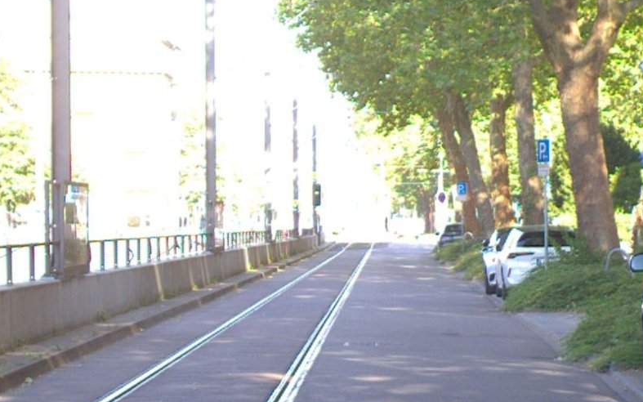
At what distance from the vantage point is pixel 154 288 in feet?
140

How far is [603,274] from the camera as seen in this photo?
153 feet

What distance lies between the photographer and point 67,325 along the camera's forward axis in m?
31.8

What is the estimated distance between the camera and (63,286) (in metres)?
32.5

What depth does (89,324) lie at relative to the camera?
111ft

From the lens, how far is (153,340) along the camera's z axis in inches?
1448
